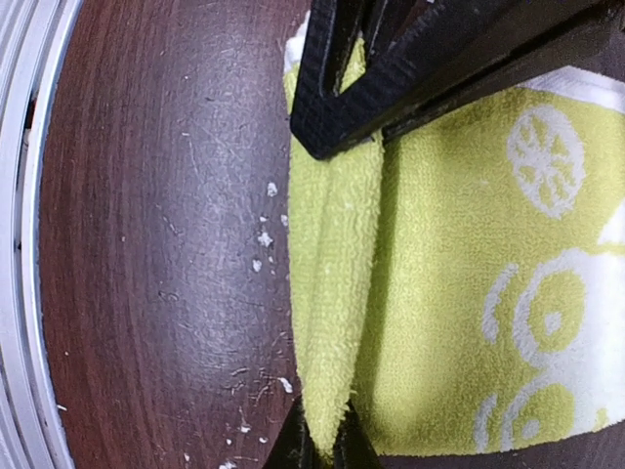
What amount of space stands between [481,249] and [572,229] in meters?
0.035

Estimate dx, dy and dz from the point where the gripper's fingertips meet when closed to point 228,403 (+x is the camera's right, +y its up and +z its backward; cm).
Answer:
(-3.2, -0.4, -0.9)

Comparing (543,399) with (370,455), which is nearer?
(370,455)

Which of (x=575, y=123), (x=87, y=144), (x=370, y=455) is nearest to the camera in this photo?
(x=370, y=455)

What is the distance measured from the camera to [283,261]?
0.099 meters

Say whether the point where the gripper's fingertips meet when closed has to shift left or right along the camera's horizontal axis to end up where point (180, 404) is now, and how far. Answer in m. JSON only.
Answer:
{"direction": "left", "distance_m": 0.051}

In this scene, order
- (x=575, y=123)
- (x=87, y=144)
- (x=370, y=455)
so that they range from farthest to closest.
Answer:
(x=87, y=144) → (x=575, y=123) → (x=370, y=455)

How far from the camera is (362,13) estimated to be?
0.067 metres

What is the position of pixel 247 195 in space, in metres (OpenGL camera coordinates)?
(-0.021, 0.011, -0.099)

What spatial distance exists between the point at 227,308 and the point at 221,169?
0.143 feet

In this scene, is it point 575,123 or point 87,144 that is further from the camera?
point 87,144

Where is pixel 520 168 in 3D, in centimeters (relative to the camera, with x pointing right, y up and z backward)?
(6.2, 2.0, -8.7)

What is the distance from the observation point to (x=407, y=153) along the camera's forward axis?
8.9 centimetres

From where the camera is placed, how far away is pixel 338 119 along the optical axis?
0.070m

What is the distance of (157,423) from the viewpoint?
10.4 cm

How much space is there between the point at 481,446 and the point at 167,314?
0.116 meters

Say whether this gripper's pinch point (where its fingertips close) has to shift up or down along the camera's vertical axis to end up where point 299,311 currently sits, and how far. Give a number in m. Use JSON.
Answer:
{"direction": "up", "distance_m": 0.033}

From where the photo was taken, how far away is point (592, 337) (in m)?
0.083

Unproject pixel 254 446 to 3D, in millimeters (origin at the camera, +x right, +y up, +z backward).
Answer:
(-23, -76, -100)

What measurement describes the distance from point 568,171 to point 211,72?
0.123 meters

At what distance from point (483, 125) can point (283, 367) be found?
9.7 centimetres

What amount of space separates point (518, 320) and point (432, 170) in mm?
53

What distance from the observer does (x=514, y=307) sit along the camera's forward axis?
87 mm

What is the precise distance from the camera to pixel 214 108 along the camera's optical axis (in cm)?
10.0

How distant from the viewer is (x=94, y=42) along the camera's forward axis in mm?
104

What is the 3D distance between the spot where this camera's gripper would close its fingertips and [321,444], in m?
0.024
